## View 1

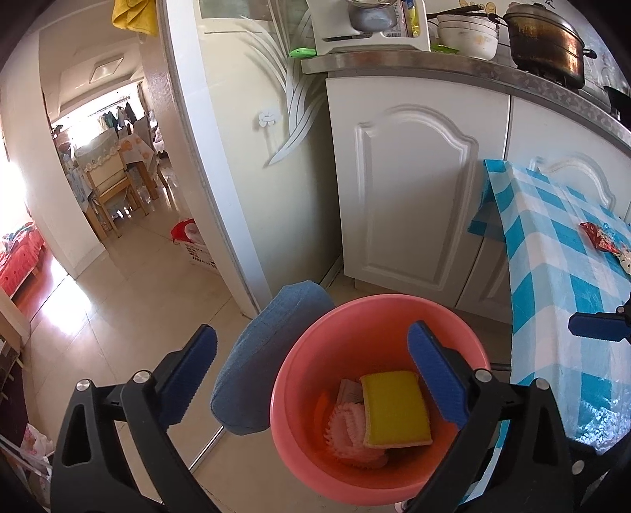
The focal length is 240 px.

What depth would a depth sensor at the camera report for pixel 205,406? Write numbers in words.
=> sixty-three centimetres
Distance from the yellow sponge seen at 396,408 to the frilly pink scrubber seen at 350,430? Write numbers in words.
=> six centimetres
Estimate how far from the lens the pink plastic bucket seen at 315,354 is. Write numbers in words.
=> twenty-six centimetres
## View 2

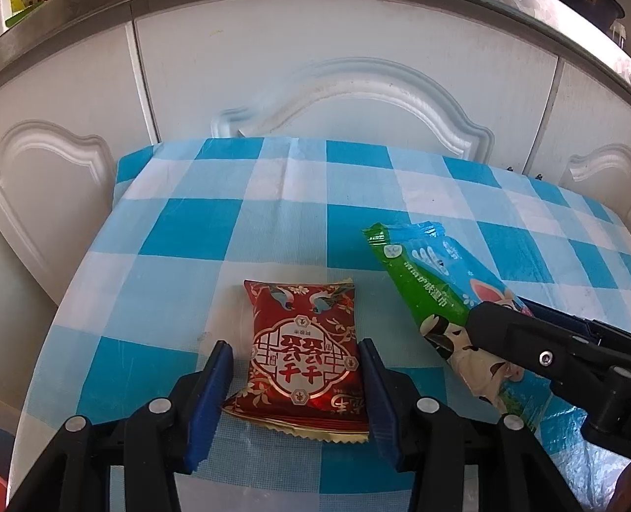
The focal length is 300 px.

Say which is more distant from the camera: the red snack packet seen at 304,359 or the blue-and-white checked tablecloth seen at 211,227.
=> the blue-and-white checked tablecloth
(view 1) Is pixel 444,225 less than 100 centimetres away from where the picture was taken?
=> yes
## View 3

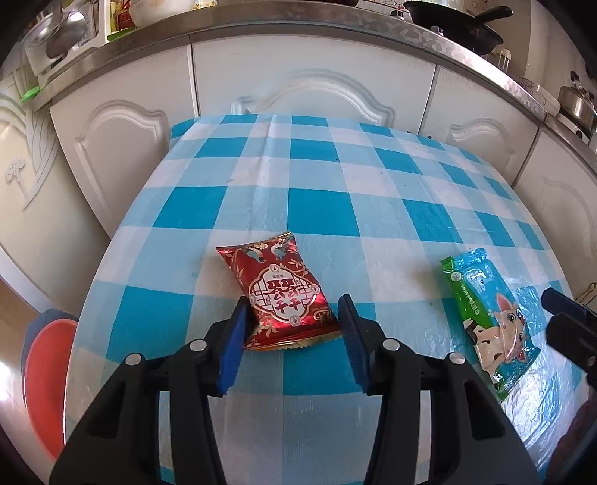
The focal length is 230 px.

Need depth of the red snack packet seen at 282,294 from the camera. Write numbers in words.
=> eleven centimetres
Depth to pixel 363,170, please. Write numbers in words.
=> twenty-four centimetres
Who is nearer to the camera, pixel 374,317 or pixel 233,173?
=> pixel 374,317
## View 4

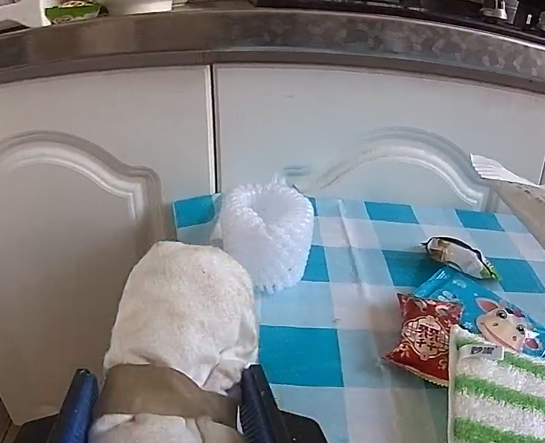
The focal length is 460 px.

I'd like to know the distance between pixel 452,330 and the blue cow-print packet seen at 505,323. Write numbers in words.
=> seven centimetres
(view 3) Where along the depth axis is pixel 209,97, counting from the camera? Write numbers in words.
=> thirty-one centimetres
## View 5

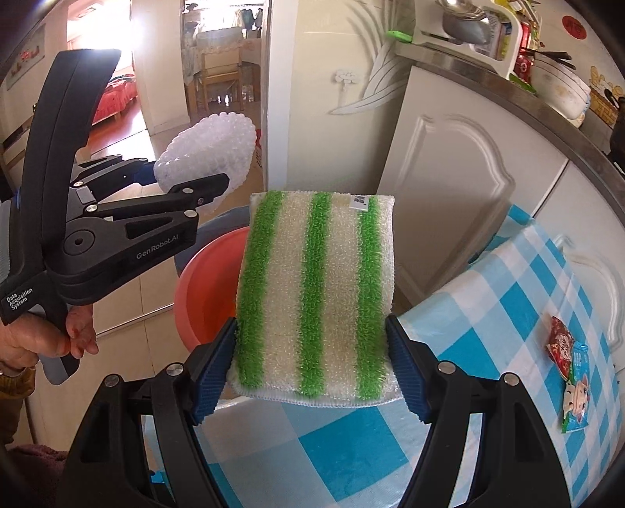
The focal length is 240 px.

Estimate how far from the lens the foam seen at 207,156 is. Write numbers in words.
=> fifteen centimetres
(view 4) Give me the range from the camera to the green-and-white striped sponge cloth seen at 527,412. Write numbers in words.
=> twenty-three centimetres
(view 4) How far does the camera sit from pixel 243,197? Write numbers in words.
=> thirty-six centimetres
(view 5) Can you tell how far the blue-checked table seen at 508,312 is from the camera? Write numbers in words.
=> eighteen centimetres
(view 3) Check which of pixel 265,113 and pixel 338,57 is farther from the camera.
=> pixel 265,113
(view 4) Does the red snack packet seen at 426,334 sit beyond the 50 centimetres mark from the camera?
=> no
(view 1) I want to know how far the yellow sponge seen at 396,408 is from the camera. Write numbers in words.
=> twenty-five centimetres
